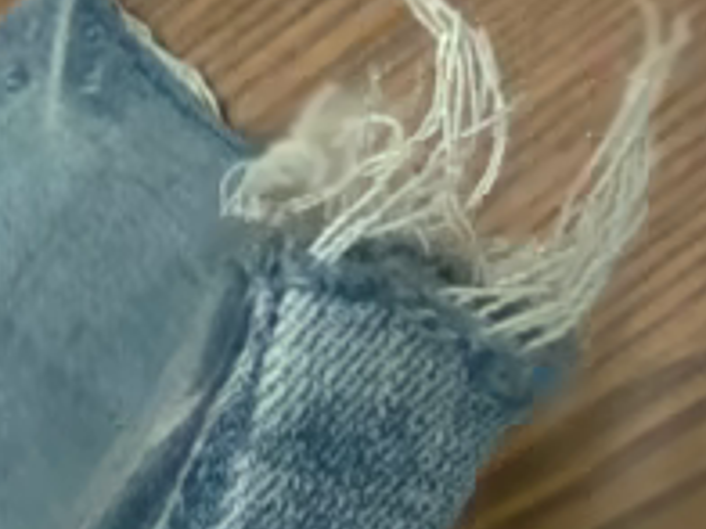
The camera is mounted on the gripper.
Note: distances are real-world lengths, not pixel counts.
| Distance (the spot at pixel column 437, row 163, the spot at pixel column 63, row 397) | 0.090 m |
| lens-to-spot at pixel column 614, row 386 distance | 0.227 m |
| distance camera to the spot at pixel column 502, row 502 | 0.226 m |
